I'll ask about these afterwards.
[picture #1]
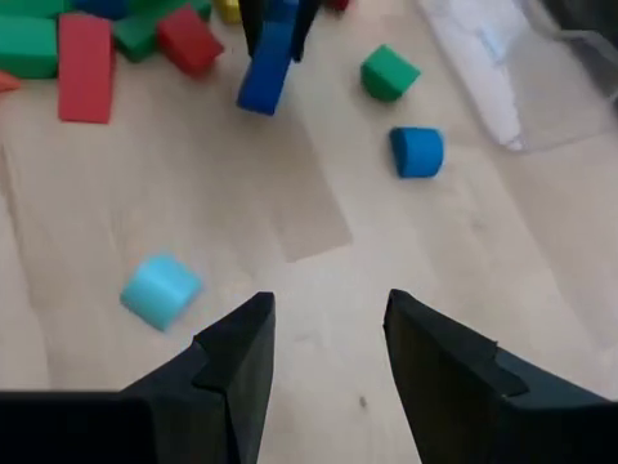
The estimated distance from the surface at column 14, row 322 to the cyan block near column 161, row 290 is 3.0 inches.
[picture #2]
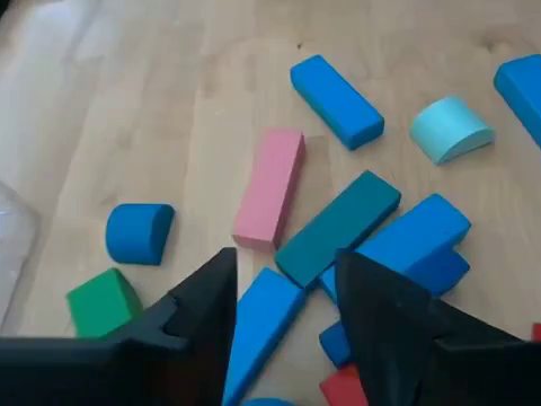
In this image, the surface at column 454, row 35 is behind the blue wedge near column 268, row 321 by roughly 3.6 inches.
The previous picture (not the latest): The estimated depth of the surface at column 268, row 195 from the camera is 10.8 inches.
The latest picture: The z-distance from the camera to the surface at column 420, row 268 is 6.7 inches.
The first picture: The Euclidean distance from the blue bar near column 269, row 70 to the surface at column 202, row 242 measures 4.4 inches.
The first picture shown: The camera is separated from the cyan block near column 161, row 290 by 8.7 inches.
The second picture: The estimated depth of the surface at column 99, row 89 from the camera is 12.0 inches.
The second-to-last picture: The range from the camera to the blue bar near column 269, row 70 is 10.0 inches.
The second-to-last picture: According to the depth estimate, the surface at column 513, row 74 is 14.9 inches from the camera.
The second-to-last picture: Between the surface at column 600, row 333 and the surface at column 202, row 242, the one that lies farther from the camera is the surface at column 600, row 333.
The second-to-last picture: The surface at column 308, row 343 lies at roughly 9.7 inches from the camera.
